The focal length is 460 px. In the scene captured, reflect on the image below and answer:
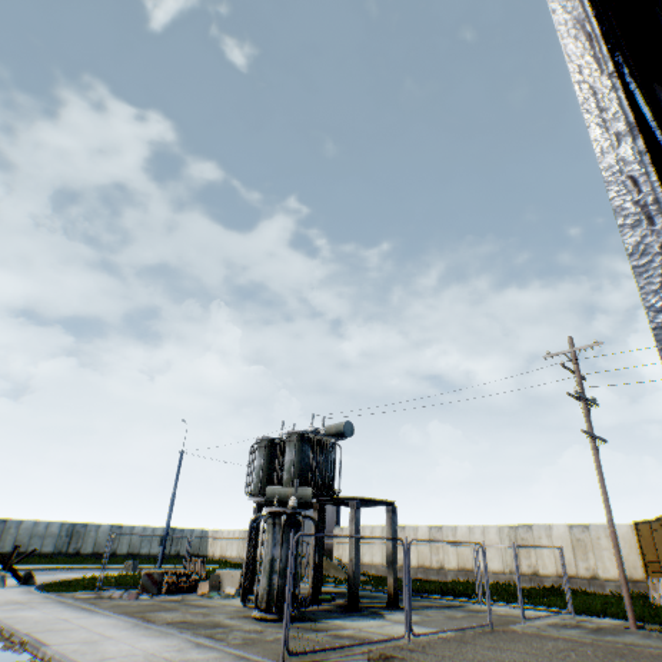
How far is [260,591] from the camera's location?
1471 cm

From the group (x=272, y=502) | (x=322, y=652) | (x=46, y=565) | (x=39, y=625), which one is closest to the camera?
(x=322, y=652)

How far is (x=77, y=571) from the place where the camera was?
3660cm

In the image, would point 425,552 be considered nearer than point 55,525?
Yes

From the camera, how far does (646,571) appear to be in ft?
71.2

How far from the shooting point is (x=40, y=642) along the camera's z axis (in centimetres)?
1059

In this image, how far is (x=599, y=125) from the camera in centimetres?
234

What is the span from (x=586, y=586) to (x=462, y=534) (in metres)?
8.85

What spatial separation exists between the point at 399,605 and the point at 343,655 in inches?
371

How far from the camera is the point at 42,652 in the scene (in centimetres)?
1016

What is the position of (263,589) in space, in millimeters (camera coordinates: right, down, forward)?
(-1936, 7650, 14632)

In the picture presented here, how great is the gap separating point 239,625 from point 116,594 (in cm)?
958

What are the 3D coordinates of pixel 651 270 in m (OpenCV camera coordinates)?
(1.44, -0.28, 1.96)

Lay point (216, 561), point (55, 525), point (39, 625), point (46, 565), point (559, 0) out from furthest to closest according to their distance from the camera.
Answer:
1. point (216, 561)
2. point (55, 525)
3. point (46, 565)
4. point (39, 625)
5. point (559, 0)

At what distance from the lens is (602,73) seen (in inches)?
95.1

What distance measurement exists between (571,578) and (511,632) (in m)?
23.9

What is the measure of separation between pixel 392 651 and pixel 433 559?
31.7 m

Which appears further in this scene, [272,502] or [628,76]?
[272,502]

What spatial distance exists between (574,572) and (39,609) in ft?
92.6

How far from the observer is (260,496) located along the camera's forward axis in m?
22.7

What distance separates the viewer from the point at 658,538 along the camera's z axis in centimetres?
2140

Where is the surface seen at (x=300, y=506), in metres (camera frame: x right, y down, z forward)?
(-1.04, 6.49, 17.99)

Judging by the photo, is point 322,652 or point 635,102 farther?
point 322,652
